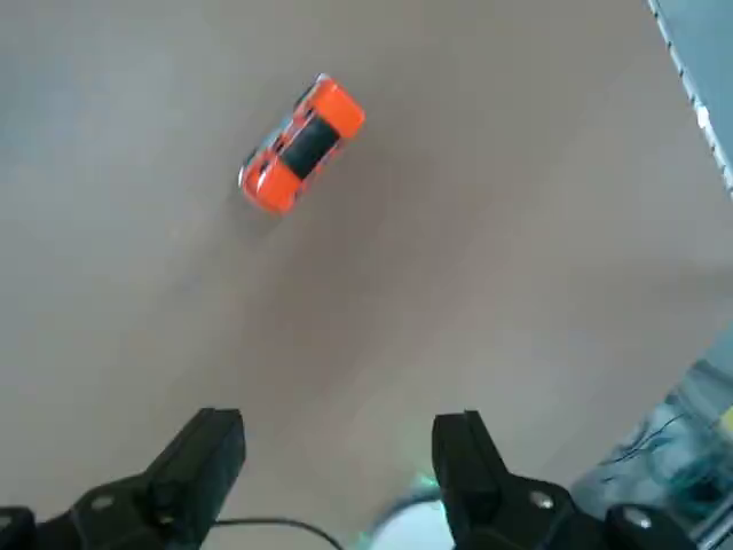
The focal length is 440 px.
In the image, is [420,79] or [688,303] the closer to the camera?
[420,79]

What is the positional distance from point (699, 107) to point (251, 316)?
57.9 cm

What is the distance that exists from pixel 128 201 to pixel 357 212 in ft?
0.69

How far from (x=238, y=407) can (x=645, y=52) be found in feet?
1.95

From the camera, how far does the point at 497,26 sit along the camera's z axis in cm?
42.4

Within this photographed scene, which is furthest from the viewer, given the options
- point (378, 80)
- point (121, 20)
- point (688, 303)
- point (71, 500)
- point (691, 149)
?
point (688, 303)

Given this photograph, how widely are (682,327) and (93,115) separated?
2.630ft

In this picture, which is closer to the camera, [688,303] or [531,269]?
[531,269]

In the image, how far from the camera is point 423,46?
1.346 ft

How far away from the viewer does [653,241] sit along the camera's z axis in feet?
1.93

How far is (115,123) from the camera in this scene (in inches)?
14.21

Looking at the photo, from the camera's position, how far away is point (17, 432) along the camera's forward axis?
1.414 feet

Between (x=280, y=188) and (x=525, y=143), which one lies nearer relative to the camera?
(x=280, y=188)

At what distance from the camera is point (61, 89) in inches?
13.50

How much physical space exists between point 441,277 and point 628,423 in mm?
474

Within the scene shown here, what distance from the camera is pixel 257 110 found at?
1.275 feet

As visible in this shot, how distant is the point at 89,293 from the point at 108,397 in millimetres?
114

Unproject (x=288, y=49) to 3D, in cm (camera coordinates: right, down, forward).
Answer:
(-7.1, -19.8, 37.9)

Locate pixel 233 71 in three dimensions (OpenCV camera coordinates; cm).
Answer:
(-11.6, -17.6, 37.2)

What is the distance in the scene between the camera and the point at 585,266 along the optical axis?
0.57 m

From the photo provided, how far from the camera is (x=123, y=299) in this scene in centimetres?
41.4

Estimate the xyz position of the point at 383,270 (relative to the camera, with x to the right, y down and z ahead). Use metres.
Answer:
(0.014, -0.010, 0.483)

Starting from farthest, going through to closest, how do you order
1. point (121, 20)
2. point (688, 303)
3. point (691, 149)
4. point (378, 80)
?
point (688, 303) > point (691, 149) > point (378, 80) > point (121, 20)
